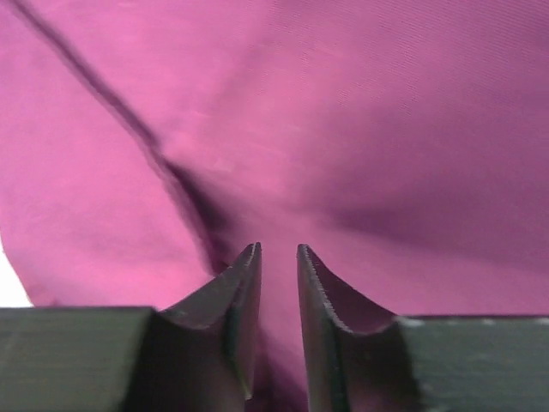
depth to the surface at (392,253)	0.16 metres
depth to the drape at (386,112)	0.13 metres
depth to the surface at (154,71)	0.17 metres
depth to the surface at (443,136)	0.12 metres
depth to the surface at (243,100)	0.15 metres
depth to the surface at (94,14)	0.17 metres
